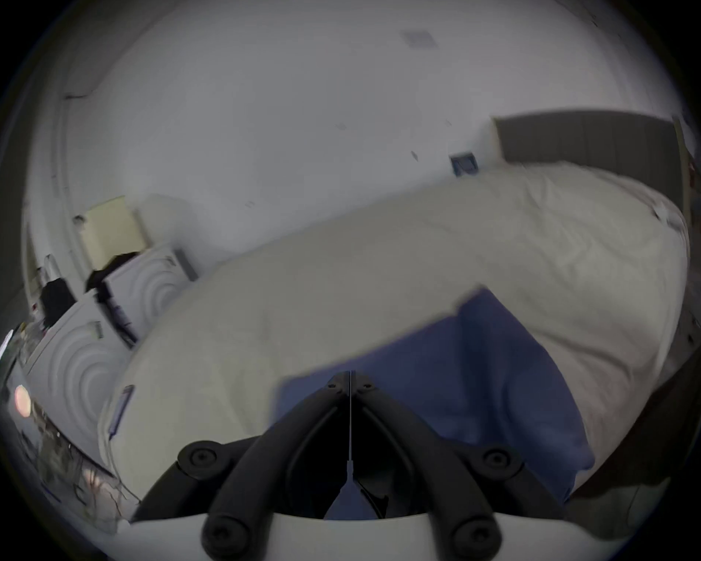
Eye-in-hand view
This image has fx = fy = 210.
**Question:** depth of the spot at (354, 140)
a) 971 mm
b) 1715 mm
c) 549 mm
d) 3031 mm
**Answer:** a

**Question:** How far are the spot at (223, 327) and the spot at (426, 141) from each other?
a) 1276 mm
b) 2451 mm
c) 4710 mm
d) 664 mm
**Answer:** a

**Question:** Between the spot at (223, 327) and the spot at (219, 214), how much farther out is the latter?
a) 1527 mm
b) 3215 mm
c) 725 mm
d) 6768 mm
**Answer:** c

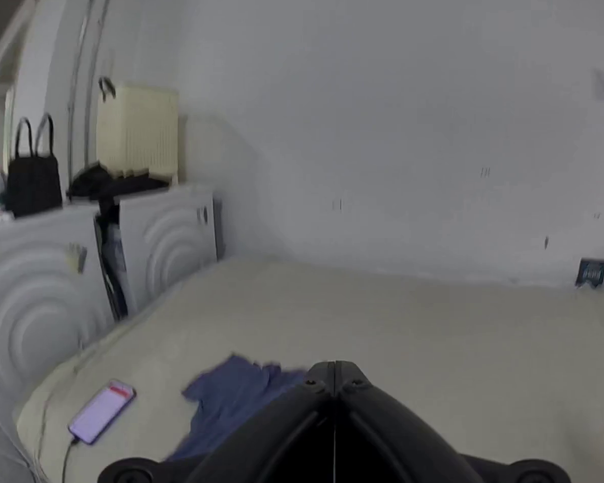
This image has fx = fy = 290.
**Question:** depth of the spot at (179, 227)
a) 1167 mm
b) 627 mm
**Answer:** a

**Question:** How far are the spot at (528, 303) and the spot at (390, 330) from each other?
a) 223 mm
b) 358 mm
c) 574 mm
d) 920 mm
**Answer:** c

**Question:** Between the spot at (261, 395) and the spot at (528, 303), how much farther out is the latter?
a) 591 mm
b) 313 mm
**Answer:** b

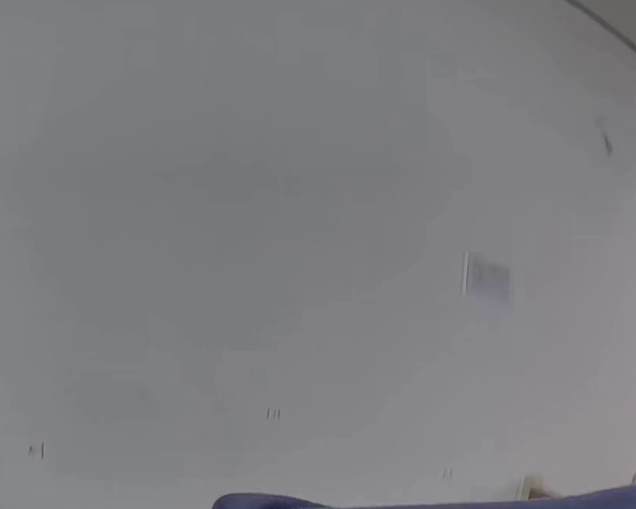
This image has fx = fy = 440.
**Question:** depth of the spot at (333, 354)
a) 444 mm
b) 624 mm
c) 877 mm
d) 1233 mm
**Answer:** d

**Question:** How far are the spot at (321, 33) and the spot at (476, 214) from each other?
a) 1581 mm
b) 2222 mm
c) 800 mm
d) 1125 mm
**Answer:** c

**Question:** Between the spot at (393, 365) and the spot at (554, 278), how much farther out is the latter?
a) 418 mm
b) 1021 mm
c) 268 mm
d) 653 mm
**Answer:** c

